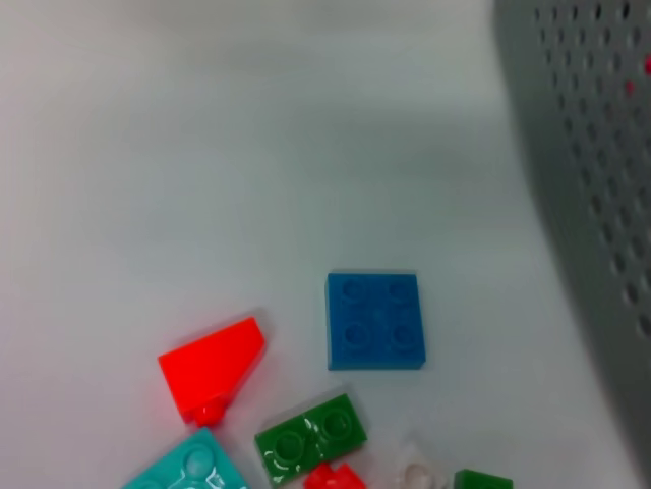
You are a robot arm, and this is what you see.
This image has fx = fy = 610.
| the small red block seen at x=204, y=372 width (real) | 0.025 meters. |
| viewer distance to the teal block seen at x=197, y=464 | 0.175 meters. |
